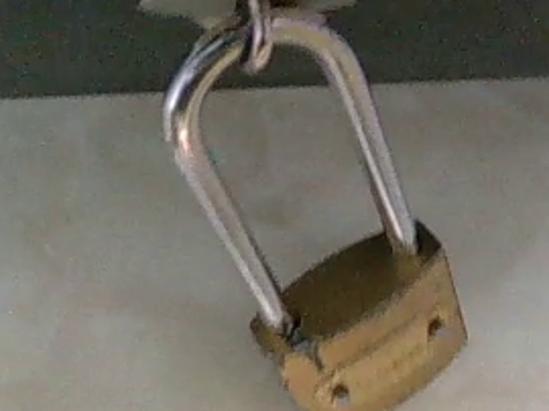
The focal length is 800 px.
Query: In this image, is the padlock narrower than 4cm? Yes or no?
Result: Yes
